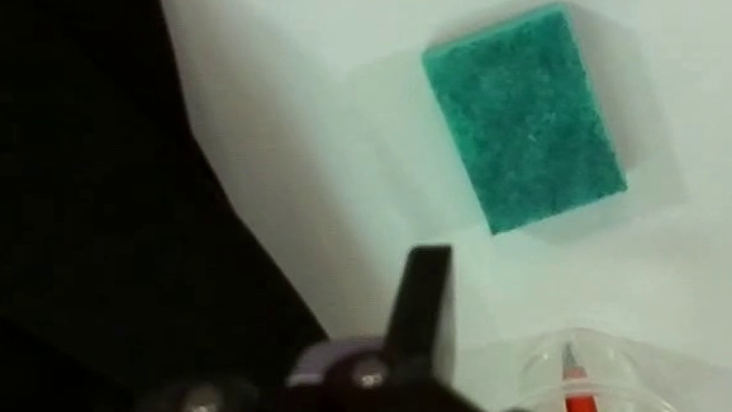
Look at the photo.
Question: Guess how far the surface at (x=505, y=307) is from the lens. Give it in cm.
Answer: Somewhere near 42.1 centimetres.

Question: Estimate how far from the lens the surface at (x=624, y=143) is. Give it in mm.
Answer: That's 384 millimetres.

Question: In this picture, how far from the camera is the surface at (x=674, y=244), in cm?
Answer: The depth is 39.7 centimetres.

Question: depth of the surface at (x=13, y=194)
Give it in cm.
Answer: 37.1 centimetres or so.

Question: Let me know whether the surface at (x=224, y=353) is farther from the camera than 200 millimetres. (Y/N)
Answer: Y.

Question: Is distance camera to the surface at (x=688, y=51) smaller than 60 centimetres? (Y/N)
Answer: Y.

